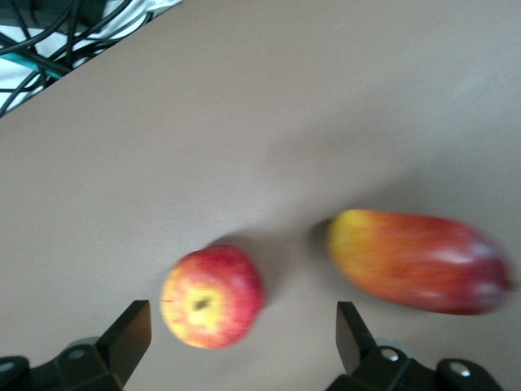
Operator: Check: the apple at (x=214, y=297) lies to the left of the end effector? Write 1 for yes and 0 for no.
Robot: 1
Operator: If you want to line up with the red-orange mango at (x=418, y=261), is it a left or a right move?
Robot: Right
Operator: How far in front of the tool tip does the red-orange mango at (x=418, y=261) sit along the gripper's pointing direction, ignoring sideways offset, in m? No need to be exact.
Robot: 0.04 meters
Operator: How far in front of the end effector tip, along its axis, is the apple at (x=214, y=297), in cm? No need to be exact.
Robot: 4 centimeters
